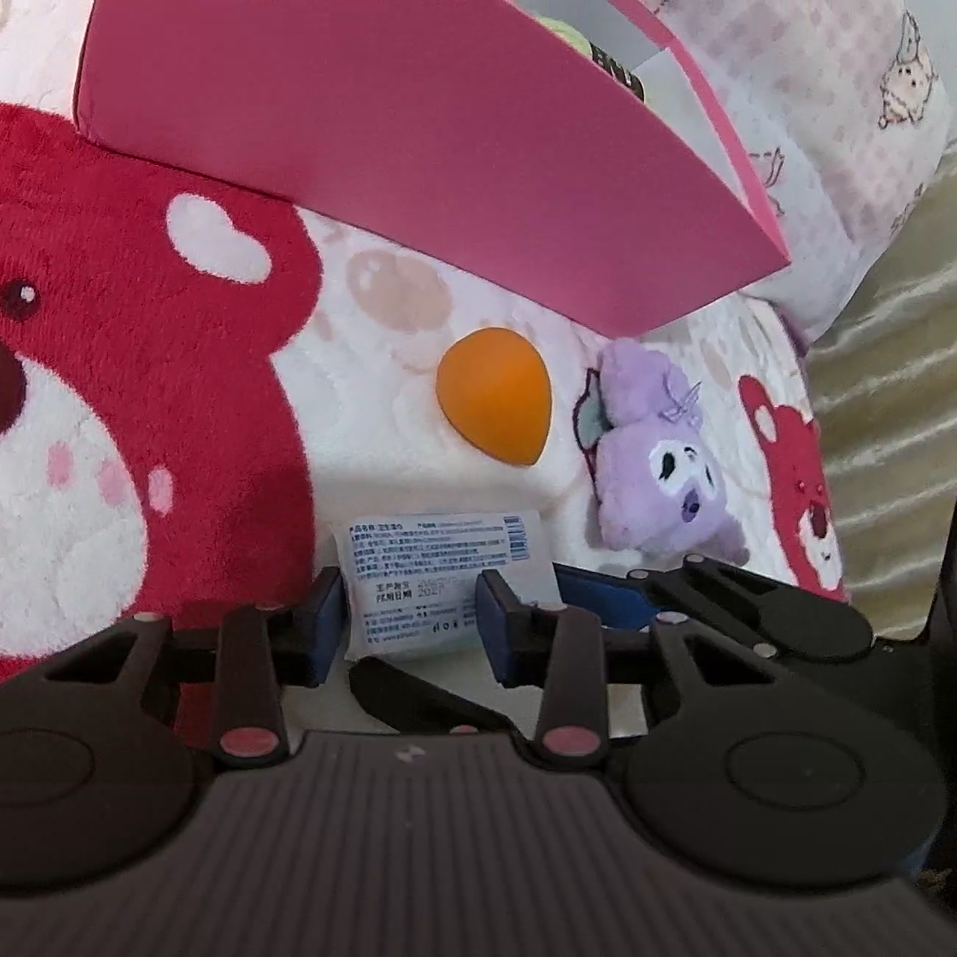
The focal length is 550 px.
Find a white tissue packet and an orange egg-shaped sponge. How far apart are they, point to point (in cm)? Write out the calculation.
White tissue packet: at (410, 570), depth ≈ 15.0 cm
Orange egg-shaped sponge: at (492, 377), depth ≈ 18.1 cm
Offset across the image ≈ 6.4 cm
Depth offset = 18.1 − 15.0 = 3.1 cm
Distance = √(offset across the image² + depth offset²) = √(6.4² + 3.1²) = 7.1 cm
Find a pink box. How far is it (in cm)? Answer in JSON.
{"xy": [447, 127], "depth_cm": 15.1}
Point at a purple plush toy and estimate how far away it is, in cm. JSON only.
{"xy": [635, 417], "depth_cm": 22.9}
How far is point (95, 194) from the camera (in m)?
0.144
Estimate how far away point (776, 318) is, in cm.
44.1
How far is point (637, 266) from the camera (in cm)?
21.3
